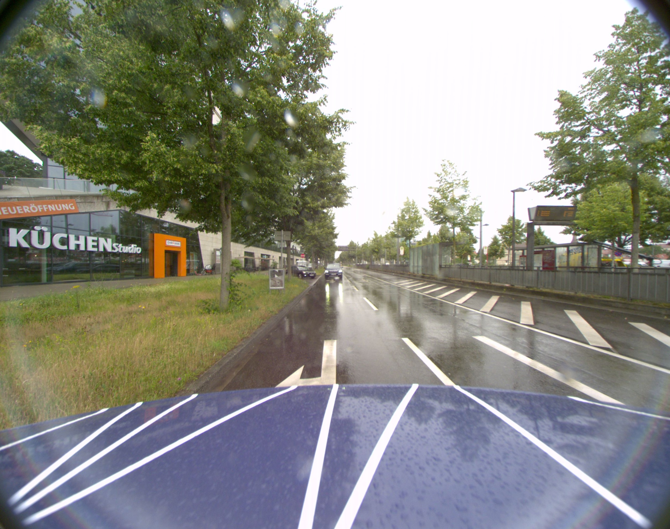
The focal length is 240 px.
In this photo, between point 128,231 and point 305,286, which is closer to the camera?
point 305,286

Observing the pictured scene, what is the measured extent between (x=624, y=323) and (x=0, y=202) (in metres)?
24.9

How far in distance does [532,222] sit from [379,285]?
9.41m

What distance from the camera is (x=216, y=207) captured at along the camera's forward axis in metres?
6.06

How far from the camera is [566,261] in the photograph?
20.7 m

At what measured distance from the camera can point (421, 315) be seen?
7.43 meters

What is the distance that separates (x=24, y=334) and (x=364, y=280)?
779 inches

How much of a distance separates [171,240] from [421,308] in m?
24.0

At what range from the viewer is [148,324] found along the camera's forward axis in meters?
5.55

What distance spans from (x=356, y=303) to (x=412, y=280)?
518 inches

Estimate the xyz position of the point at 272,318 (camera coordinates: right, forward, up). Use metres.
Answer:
(-1.83, 6.74, -1.48)

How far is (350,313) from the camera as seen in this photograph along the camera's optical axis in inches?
312

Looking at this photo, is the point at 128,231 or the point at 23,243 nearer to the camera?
the point at 23,243

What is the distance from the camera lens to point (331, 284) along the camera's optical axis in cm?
2408

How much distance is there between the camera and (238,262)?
1435 inches

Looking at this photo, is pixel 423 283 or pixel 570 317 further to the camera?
pixel 423 283

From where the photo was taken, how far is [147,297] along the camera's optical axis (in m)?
9.01

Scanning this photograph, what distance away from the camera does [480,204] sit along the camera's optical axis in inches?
605

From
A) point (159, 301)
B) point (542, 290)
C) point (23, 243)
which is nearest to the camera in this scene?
point (159, 301)

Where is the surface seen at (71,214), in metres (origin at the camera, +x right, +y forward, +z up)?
(-16.37, 14.53, 3.25)

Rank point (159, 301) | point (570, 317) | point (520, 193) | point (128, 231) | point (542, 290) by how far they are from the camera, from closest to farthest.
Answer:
point (570, 317) → point (159, 301) → point (542, 290) → point (520, 193) → point (128, 231)

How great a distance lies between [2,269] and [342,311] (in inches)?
675

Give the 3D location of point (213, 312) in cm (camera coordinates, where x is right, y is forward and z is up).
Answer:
(-332, 637, -123)
